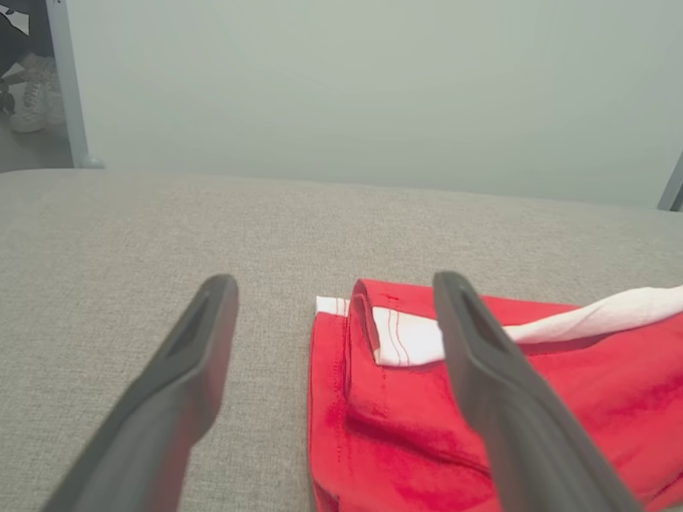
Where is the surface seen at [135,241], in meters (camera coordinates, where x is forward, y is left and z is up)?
(0.359, 0.148, 0.010)

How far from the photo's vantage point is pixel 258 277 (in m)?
0.332

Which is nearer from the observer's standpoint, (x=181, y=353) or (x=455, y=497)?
(x=181, y=353)

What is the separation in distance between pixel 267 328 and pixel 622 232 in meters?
0.331

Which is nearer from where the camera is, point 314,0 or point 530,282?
point 530,282

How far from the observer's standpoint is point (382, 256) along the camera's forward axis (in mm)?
363

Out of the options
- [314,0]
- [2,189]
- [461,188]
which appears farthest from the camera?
[461,188]

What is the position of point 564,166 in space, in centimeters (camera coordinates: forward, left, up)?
(77.1, -35.0, 13.9)

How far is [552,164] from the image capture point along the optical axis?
2.522 ft

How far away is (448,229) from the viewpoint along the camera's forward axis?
41.3cm

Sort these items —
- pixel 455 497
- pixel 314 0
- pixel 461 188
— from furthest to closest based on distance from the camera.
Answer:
1. pixel 461 188
2. pixel 314 0
3. pixel 455 497

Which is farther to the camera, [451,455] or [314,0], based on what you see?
[314,0]

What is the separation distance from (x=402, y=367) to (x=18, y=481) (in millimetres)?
174

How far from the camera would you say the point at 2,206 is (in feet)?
1.295

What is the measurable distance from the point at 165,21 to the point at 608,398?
0.647 meters

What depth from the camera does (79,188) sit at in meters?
0.427

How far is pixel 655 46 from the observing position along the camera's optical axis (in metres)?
0.674

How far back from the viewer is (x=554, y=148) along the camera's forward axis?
75.5 centimetres

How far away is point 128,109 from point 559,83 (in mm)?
621

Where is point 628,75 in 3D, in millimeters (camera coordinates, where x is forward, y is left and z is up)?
(695, -415, 260)

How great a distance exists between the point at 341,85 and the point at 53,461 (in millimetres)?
589

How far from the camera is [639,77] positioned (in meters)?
0.697

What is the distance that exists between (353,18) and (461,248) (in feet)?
1.339
